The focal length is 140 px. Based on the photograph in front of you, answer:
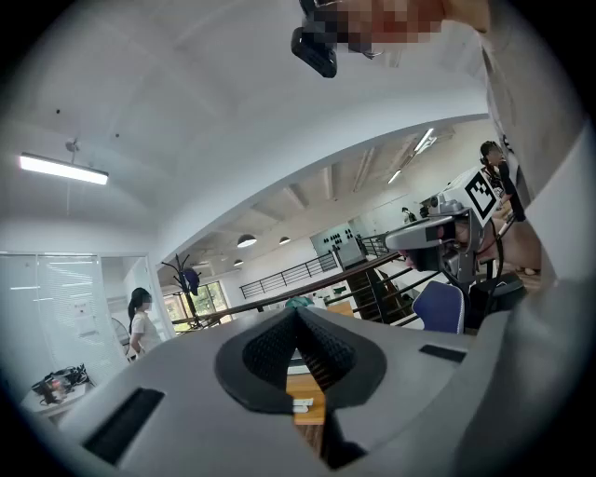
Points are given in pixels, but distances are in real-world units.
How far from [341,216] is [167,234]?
19.436ft

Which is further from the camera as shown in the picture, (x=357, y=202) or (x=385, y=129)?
(x=357, y=202)

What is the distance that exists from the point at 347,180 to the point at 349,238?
274.4 cm

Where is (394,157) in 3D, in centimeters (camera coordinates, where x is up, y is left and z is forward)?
(303.7, -366.8, 416.9)

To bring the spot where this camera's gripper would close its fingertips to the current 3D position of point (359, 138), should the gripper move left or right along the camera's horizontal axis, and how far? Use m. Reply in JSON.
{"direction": "right", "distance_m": 0.649}

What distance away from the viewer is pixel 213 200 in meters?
1.62

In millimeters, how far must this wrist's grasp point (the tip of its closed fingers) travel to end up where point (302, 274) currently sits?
6699

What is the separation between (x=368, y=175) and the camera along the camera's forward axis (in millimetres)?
5033

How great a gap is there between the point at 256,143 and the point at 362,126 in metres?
1.25

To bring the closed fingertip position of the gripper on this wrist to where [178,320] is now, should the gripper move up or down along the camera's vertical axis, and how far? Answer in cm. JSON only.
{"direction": "down", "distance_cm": 141.2}

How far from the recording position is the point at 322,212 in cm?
604.2

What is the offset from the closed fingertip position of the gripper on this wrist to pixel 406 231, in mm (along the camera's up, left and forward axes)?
(64, -143, 53)

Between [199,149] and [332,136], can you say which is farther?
[199,149]

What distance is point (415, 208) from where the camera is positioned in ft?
17.89

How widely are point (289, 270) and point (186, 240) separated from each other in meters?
5.31

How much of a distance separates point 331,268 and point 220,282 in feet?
17.68

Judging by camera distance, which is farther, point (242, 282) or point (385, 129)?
point (242, 282)

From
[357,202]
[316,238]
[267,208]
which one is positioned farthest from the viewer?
[316,238]

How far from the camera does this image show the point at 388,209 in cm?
578.7

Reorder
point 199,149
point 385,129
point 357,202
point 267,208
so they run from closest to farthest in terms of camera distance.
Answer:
point 385,129 → point 199,149 → point 267,208 → point 357,202

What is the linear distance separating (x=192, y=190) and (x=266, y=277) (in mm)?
5705

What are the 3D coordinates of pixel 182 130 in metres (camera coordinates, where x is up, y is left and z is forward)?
(1.676, 1.756, 1.476)

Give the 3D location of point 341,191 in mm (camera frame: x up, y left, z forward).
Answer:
(2091, -1981, 5793)

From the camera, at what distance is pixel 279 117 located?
1437 mm

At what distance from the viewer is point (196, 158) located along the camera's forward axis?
5.793 ft

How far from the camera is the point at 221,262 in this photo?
543.2cm

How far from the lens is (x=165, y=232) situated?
189.9cm
